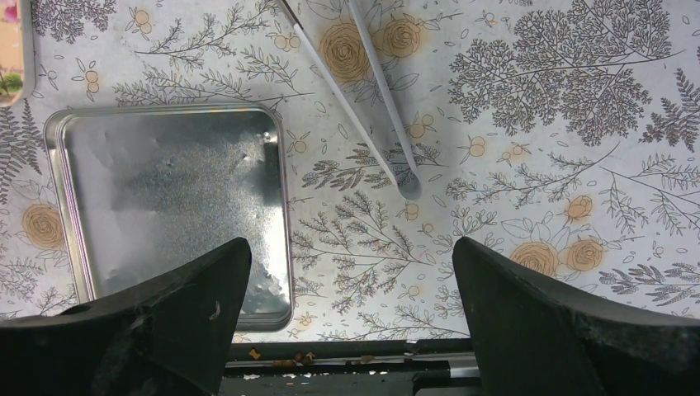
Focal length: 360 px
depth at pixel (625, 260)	28.1 centimetres
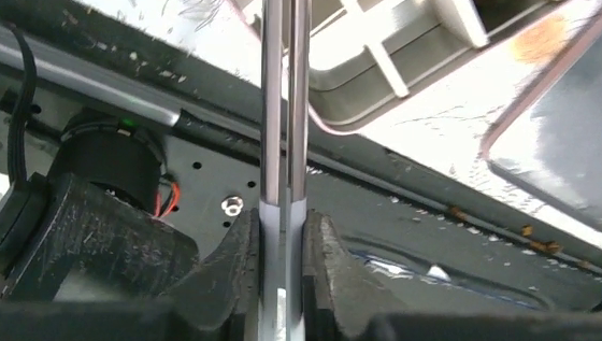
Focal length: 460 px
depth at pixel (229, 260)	9.7 centimetres
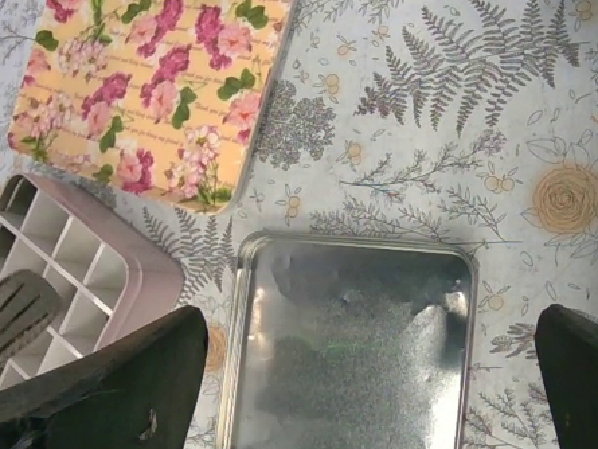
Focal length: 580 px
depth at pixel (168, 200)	49.6 centimetres
